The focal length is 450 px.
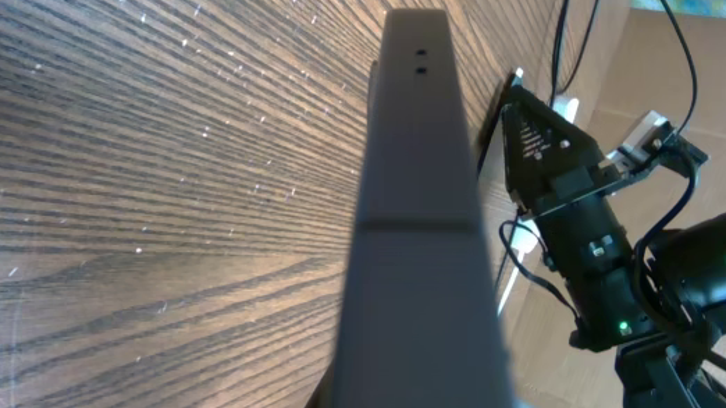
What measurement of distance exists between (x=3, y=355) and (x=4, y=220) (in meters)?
0.038

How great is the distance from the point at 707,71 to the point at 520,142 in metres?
0.703

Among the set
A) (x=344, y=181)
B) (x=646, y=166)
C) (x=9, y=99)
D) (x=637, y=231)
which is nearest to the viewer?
(x=9, y=99)

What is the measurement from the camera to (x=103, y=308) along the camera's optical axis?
0.140 m

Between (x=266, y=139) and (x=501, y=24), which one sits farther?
(x=501, y=24)

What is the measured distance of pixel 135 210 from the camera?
0.452ft

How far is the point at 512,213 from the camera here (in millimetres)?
544

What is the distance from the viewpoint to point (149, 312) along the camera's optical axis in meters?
0.155

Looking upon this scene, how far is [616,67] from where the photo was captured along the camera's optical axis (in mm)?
875

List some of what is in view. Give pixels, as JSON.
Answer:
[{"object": "phone", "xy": [412, 263]}]

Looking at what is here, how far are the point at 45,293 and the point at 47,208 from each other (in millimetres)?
24

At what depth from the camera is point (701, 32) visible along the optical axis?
802 mm

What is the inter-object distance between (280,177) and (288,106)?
2.9 cm

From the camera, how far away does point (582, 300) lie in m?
0.329

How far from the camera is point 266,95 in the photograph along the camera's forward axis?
0.165 m

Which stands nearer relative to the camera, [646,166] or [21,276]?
[21,276]

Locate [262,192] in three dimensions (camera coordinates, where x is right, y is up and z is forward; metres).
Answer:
(-0.040, 0.004, 0.180)

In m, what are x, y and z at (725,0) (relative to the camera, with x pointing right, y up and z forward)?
(0.643, 0.361, 0.763)
